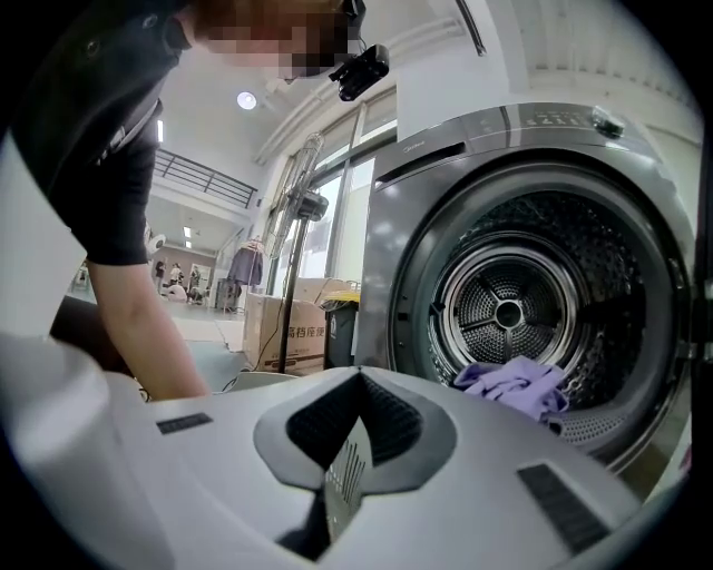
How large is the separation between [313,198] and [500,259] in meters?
0.915

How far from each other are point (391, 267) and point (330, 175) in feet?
9.246

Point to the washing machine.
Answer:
(523, 312)

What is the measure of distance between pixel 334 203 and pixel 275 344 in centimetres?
193.7

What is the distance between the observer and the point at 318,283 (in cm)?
132.0

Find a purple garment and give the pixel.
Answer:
[518,385]

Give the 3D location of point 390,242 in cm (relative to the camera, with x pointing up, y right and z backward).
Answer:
(7.0, 5.0, -27.0)

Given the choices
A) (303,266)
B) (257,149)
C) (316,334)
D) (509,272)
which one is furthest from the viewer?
(257,149)

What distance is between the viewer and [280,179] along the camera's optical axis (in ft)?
11.853

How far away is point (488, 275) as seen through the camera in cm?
54.5

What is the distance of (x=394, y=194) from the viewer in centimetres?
27.8

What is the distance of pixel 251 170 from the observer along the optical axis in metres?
3.783

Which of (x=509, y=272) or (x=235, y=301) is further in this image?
(x=235, y=301)

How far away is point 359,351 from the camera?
0.923 feet

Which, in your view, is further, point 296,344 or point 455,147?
point 296,344

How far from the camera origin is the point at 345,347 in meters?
0.819

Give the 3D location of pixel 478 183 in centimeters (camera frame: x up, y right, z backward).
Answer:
(14.9, 17.2, -19.4)

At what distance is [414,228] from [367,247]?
9.5 cm

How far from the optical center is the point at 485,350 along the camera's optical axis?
511 millimetres
